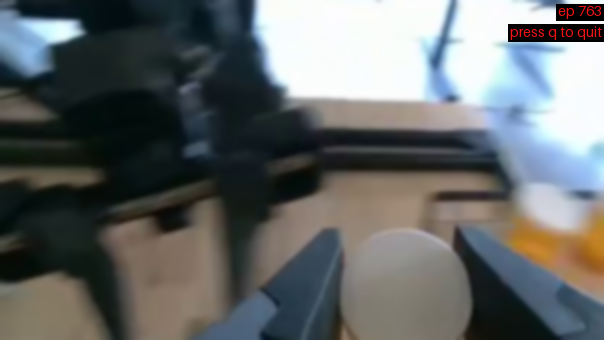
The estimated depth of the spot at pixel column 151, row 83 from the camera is 7.8 inches.
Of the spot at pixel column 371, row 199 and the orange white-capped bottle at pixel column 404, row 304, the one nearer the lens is the orange white-capped bottle at pixel column 404, row 304.
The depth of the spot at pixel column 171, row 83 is 8.3 inches.
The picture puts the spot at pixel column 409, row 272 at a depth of 3.4 inches.
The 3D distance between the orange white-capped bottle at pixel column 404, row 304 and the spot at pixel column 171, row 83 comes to 6.2 inches.
